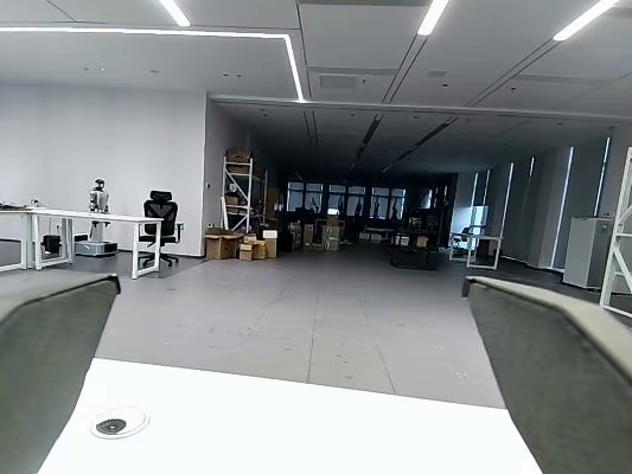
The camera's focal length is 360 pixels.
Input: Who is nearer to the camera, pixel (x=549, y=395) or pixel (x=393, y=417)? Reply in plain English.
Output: pixel (x=549, y=395)
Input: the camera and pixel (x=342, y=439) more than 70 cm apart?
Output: no
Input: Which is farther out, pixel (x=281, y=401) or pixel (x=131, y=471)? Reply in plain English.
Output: Pixel (x=281, y=401), by depth.
